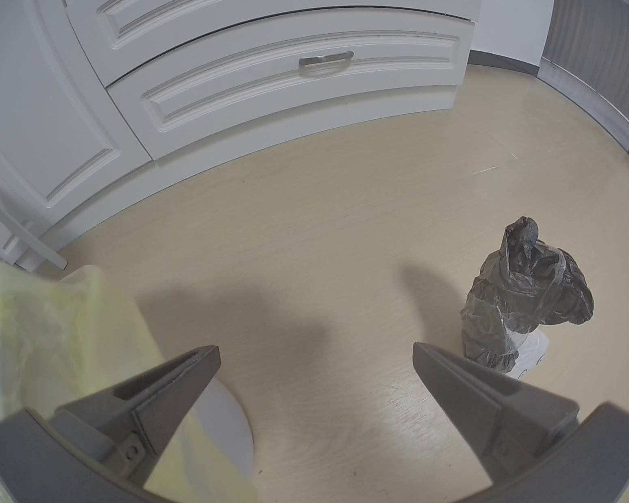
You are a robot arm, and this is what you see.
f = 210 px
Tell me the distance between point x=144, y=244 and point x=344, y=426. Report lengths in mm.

462 mm.

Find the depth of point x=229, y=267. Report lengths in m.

0.31 m.

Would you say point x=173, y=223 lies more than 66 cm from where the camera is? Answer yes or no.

No.

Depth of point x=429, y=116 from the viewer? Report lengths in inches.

18 in.

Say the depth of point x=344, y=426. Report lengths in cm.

19 cm.

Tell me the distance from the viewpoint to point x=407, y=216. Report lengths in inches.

12 in.

